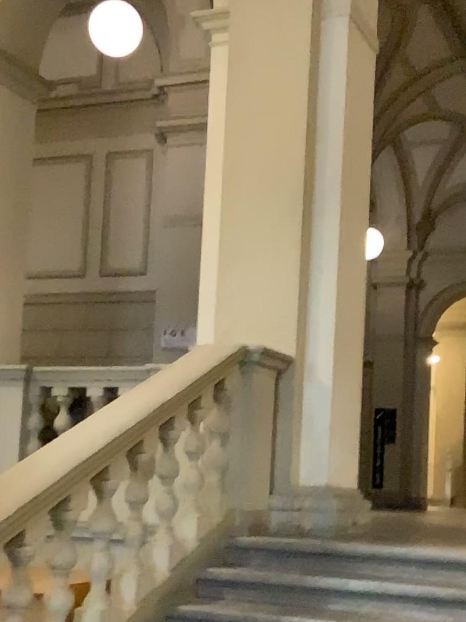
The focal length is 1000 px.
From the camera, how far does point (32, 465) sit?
12.8 ft

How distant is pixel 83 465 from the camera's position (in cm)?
406

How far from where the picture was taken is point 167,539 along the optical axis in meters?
4.73

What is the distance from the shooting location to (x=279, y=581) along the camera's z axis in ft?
15.6

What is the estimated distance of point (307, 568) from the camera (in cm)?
488
